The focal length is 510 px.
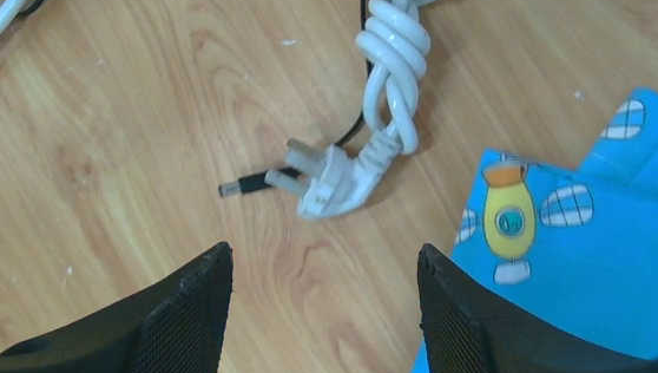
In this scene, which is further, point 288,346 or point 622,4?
point 288,346

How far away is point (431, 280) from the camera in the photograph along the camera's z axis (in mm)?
118

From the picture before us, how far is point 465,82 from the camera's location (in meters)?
0.211

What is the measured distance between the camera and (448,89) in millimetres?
213

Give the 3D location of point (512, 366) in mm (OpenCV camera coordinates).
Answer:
(23, 23, 63)

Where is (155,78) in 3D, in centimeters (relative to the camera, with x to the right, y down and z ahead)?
(-8.6, -5.4, 25.5)

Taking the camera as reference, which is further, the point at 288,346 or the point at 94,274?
the point at 94,274

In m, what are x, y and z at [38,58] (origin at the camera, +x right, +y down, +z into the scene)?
(-0.155, -0.068, 0.275)

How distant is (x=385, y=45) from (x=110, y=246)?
0.181 m

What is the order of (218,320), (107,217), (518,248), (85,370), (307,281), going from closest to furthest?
(85,370) → (218,320) → (518,248) → (307,281) → (107,217)

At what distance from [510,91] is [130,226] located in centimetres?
19.8

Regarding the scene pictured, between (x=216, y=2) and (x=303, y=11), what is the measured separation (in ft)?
0.145

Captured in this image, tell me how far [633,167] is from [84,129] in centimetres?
25.9

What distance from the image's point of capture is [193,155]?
0.253m

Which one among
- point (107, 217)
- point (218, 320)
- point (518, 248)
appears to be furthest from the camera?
point (107, 217)

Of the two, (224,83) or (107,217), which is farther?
(107,217)

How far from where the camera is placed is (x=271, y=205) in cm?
24.3

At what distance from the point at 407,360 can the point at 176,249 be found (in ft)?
0.416

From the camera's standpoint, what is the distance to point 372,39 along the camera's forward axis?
7.64 inches

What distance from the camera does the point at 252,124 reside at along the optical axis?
242mm

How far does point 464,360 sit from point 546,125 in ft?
0.470

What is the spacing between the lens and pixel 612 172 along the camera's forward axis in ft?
0.628

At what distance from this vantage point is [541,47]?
0.201m
